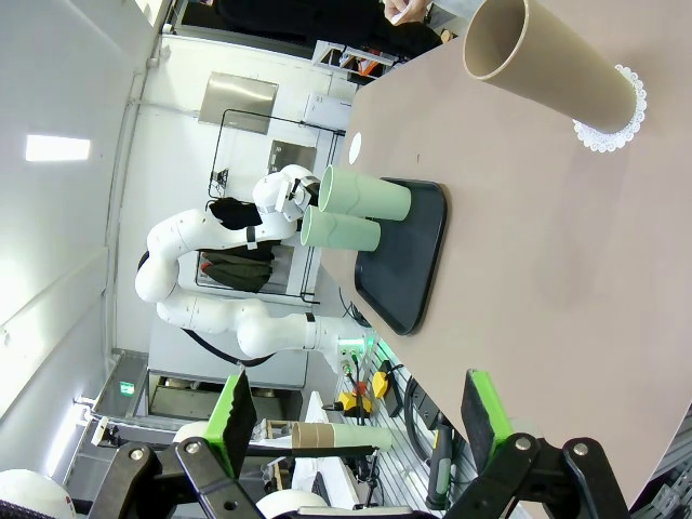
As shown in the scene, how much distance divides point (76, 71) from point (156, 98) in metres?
1.669

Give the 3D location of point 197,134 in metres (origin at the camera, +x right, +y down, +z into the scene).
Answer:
(-1.692, -1.527, 3.984)

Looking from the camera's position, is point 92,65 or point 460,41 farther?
point 92,65

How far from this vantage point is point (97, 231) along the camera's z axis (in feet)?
11.449

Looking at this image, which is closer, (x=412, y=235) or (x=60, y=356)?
(x=412, y=235)

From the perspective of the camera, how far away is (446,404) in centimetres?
51.9

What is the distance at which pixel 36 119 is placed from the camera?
183.2 centimetres

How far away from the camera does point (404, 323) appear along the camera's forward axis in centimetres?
66.1

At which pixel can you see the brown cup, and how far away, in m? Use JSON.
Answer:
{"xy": [545, 65], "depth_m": 0.234}

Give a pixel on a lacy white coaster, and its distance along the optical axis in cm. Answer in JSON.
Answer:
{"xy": [612, 142], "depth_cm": 30.4}

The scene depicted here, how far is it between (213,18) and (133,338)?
400.8 cm

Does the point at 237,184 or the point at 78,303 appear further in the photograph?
the point at 237,184

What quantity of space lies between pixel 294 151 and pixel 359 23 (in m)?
2.327

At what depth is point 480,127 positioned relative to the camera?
52.6 cm

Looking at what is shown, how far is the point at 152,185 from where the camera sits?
4002 mm

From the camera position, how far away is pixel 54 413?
265.0 centimetres

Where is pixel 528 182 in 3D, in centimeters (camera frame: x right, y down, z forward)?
(21.3, -10.6, 42.4)

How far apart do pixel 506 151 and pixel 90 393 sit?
15.510 feet

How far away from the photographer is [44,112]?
6.285ft
